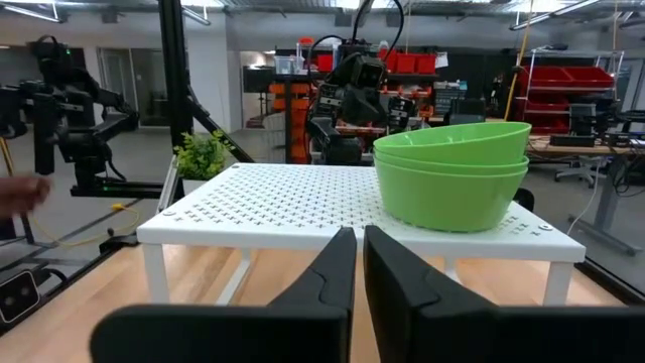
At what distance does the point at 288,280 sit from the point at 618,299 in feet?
1.418

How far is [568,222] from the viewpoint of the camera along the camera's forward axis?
3.007 metres

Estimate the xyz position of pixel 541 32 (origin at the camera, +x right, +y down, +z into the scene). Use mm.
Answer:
(3053, -2134, 4586)

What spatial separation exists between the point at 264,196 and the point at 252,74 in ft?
15.069

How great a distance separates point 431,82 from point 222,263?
2.353 meters

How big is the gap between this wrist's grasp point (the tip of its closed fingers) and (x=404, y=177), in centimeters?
14.7

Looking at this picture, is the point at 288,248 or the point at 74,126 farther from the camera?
the point at 74,126

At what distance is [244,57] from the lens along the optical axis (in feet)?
15.898

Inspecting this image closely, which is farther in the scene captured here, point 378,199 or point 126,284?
point 126,284

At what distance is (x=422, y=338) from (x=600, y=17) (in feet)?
20.659

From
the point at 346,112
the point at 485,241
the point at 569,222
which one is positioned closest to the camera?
the point at 485,241

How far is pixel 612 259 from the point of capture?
7.969ft

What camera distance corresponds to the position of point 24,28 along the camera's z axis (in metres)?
4.084

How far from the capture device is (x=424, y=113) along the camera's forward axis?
8.570 feet

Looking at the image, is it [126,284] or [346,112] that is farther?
[346,112]

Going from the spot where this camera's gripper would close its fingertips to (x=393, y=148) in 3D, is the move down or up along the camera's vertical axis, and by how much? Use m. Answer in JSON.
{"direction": "up", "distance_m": 0.044}

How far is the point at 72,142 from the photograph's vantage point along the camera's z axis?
0.776 meters

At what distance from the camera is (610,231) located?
286.7 centimetres

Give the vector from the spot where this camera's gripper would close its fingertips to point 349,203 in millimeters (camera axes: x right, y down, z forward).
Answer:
(10, 1, 197)

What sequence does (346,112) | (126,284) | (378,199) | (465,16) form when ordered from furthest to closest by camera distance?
(465,16) > (346,112) > (126,284) > (378,199)

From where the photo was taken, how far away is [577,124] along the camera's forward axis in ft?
11.318

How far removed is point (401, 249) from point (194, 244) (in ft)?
0.648

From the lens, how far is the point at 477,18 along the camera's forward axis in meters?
4.571

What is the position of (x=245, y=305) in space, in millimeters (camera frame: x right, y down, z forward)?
(-102, 153, 406)

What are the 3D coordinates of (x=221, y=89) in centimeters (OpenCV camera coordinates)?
(-157.8, -139.1, 483.3)

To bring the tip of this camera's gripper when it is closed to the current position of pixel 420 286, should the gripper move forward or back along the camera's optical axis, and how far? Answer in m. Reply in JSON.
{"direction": "back", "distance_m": 0.044}

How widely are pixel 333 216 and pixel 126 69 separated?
520.2 centimetres
